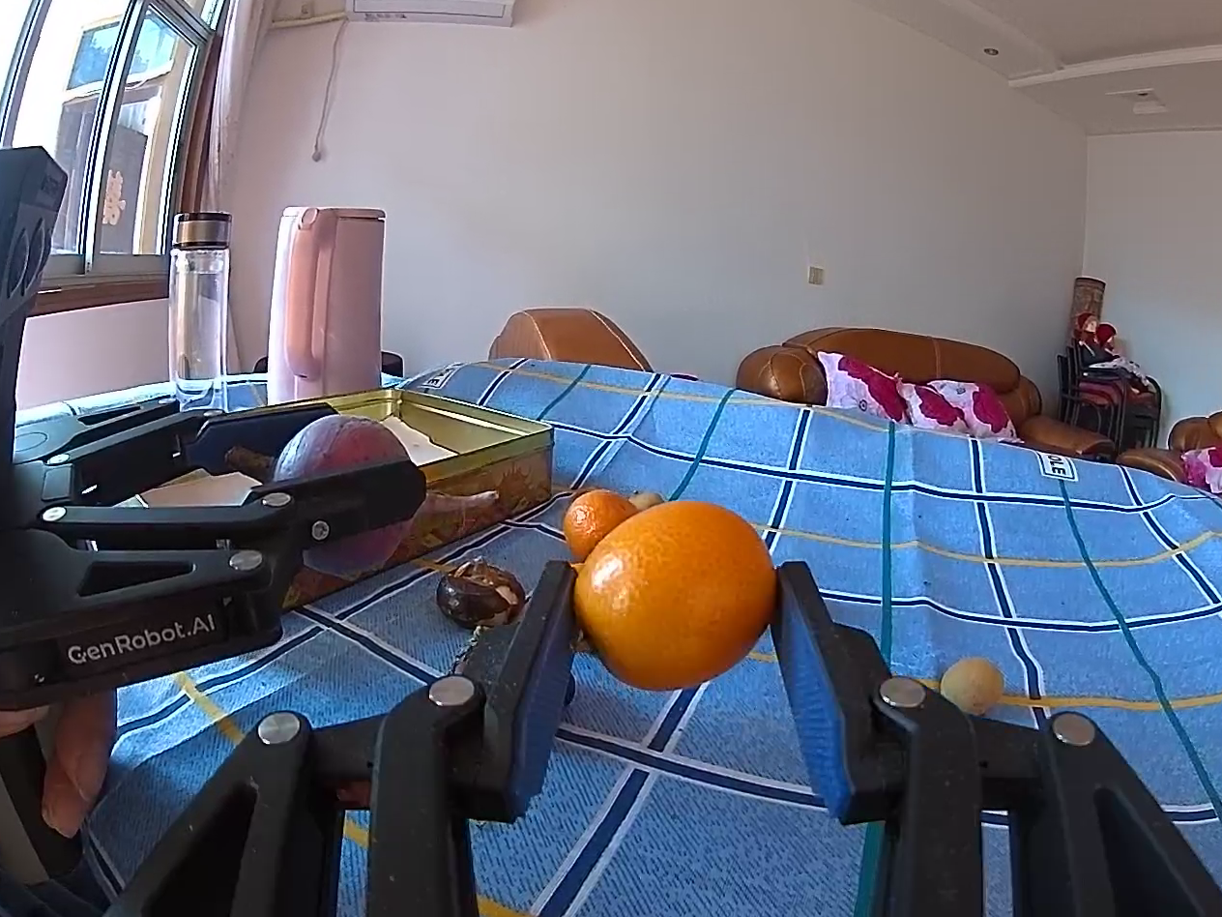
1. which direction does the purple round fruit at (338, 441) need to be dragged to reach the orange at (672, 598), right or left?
right
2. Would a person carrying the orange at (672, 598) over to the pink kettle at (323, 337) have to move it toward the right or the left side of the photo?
left
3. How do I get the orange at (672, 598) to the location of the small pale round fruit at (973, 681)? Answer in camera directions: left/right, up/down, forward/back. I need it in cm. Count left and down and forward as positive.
(-12.2, +7.4, +10.3)
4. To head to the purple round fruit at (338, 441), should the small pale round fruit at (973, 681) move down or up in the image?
up
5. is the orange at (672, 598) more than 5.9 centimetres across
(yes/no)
no
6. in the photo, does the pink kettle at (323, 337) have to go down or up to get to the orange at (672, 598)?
down
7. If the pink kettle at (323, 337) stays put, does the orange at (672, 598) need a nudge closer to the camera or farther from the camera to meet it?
farther
